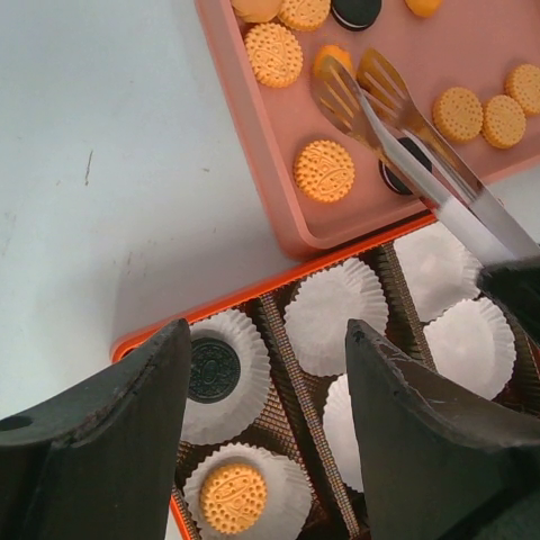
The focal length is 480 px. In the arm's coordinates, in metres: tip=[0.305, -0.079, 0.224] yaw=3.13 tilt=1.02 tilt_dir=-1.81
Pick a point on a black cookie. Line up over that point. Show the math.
Black cookie: at (214, 369)
Going straight down, the gripper lands at: (169, 324)
Gap right in the picture ~ 0.029 m
Gap up in the picture ~ -0.033 m
Picture right, in the arm's axes = (cos(yaw), sin(yaw)) = (cos(3.13), sin(3.13)) = (-1.000, 0.012)
Picture up, in the arm's axes = (-sin(yaw), cos(yaw)) = (-0.012, -1.000)
Move = gap right * picture right + gap up * picture up = 0.029 * (-1.000, 0.012) + (-0.033) * (-0.012, -1.000) = (-0.029, 0.033) m
Target = tip + move = (0.305, -0.079) + (-0.029, 0.033) = (0.276, -0.046) m
Distance to move = sqrt((-0.029)**2 + 0.033**2) = 0.044 m
Lined up before moving (within 0.02 m)? 0.044 >= 0.02, so no
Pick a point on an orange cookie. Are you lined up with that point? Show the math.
Orange cookie: at (232, 497)
Going straight down, the gripper lands at: (169, 324)
Gap right in the picture ~ 0.043 m
Gap up in the picture ~ -0.123 m
Picture right, in the arm's axes = (cos(yaw), sin(yaw)) = (cos(3.13), sin(3.13)) = (-1.000, 0.012)
Picture up, in the arm's axes = (-sin(yaw), cos(yaw)) = (-0.012, -1.000)
Move = gap right * picture right + gap up * picture up = 0.043 * (-1.000, 0.012) + (-0.123) * (-0.012, -1.000) = (-0.042, 0.124) m
Target = tip + move = (0.305, -0.079) + (-0.042, 0.124) = (0.263, 0.045) m
Distance to move = sqrt((-0.042)**2 + 0.124**2) = 0.131 m
Lined up (within 0.02 m)? 0.131 >= 0.02, so no
